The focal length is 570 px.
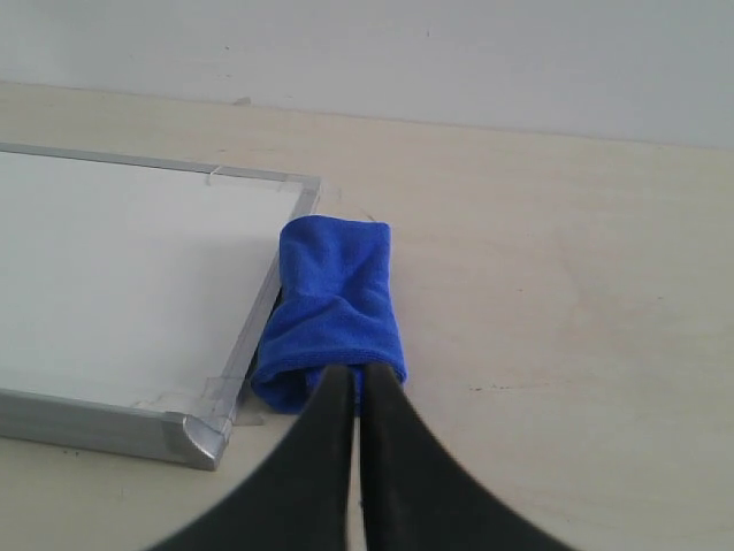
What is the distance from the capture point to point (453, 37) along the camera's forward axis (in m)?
0.59

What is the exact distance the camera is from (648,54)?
22.74 inches

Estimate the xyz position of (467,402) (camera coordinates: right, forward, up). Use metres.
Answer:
(0.060, 0.344, -0.076)

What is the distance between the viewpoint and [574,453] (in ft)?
1.05

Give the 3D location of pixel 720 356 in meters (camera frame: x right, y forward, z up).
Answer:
(0.235, 0.383, -0.053)

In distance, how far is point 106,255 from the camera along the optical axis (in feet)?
1.42

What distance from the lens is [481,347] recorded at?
37.9 centimetres

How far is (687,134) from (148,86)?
2.049 feet

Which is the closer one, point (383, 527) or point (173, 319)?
point (383, 527)

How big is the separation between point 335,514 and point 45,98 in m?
0.75

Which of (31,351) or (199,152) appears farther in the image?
(199,152)

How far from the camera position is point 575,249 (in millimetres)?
474

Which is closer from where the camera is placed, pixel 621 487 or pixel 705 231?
pixel 621 487

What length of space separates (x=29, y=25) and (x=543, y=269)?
636 millimetres

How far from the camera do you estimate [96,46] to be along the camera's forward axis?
658 millimetres

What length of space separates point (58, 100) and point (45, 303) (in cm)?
38.4

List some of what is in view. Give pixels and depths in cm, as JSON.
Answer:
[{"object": "blue cloth", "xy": [334, 312], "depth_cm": 34.9}, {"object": "whiteboard", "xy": [115, 265], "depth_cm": 42.5}]

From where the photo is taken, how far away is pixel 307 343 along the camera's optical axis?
325 mm
